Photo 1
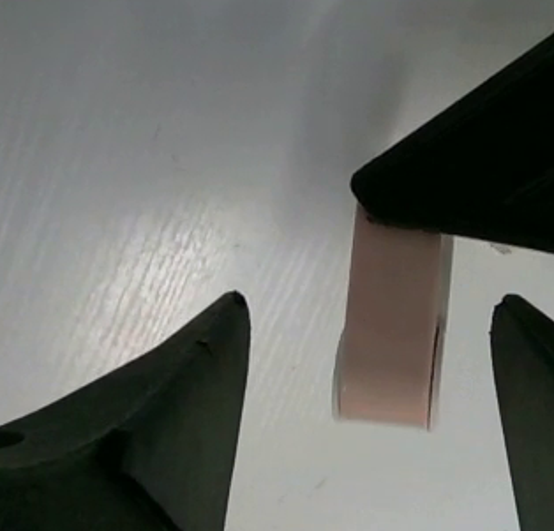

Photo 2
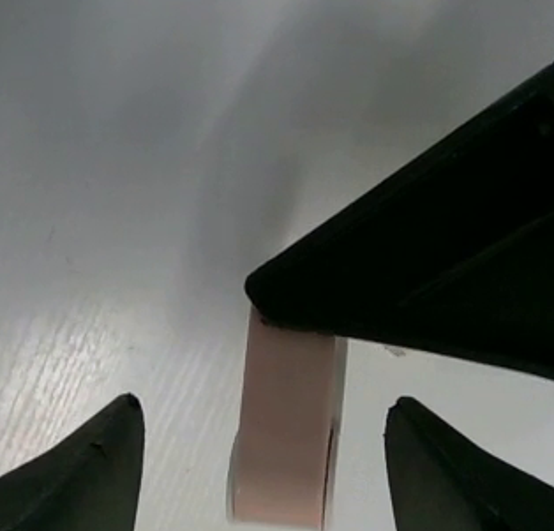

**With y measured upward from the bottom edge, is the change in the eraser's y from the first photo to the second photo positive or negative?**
negative

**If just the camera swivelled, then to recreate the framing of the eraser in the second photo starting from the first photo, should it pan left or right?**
right

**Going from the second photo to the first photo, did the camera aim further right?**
no

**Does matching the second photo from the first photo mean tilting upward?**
yes

